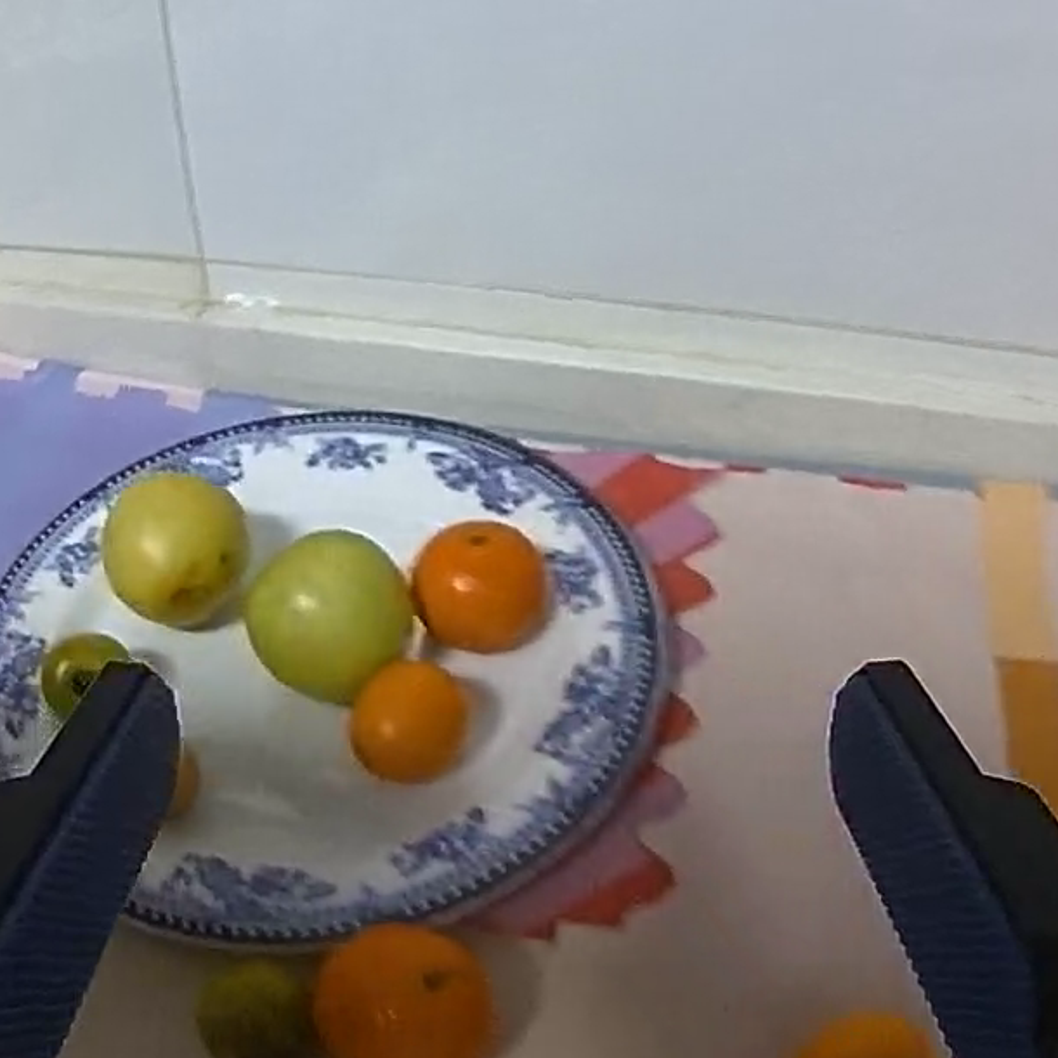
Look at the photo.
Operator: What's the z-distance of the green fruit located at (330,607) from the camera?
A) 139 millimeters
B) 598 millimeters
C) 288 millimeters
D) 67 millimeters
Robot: C) 288 millimeters
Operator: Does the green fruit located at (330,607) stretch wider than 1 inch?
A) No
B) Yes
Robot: B) Yes
